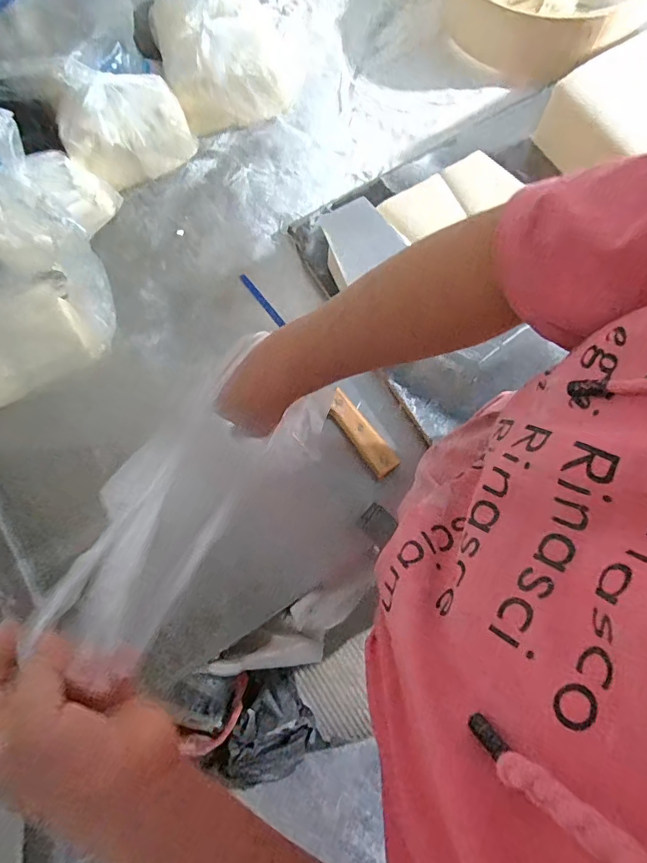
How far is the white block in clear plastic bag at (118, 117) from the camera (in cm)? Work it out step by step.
Opposite edges: (60, 139), (196, 139)
True size ≈ 18.2 cm
Apparent size = 196 − 60 = 136 px
Focal length ≈ 460 px
Distance = focal length × true size / apparent size = 460 × 18.2 / 136 = 61.6 cm
